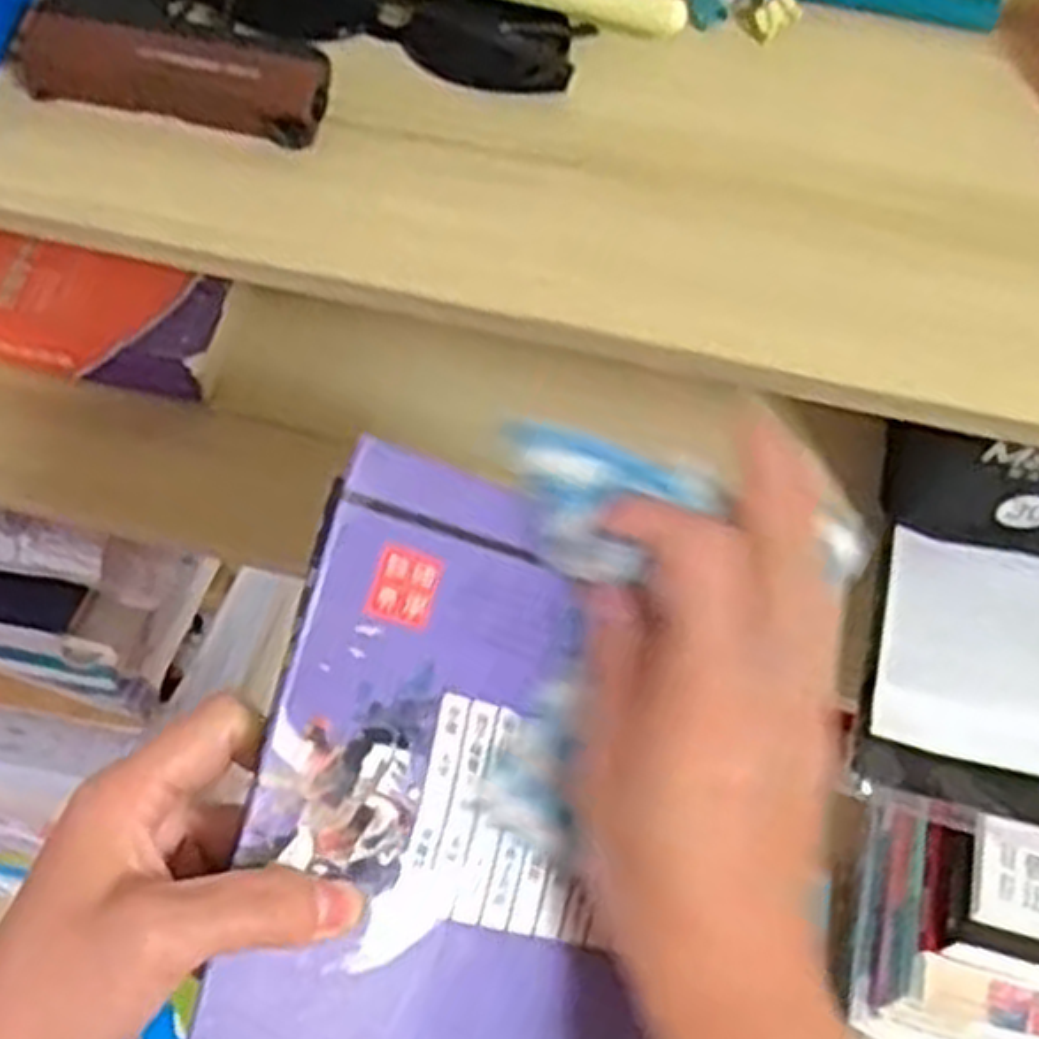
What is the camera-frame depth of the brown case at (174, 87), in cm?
48.5
